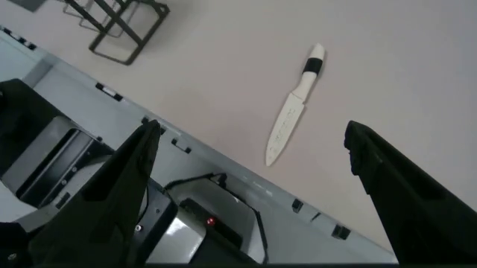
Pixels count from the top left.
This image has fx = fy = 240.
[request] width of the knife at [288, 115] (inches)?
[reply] 1.0
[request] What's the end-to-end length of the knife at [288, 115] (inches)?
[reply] 7.1
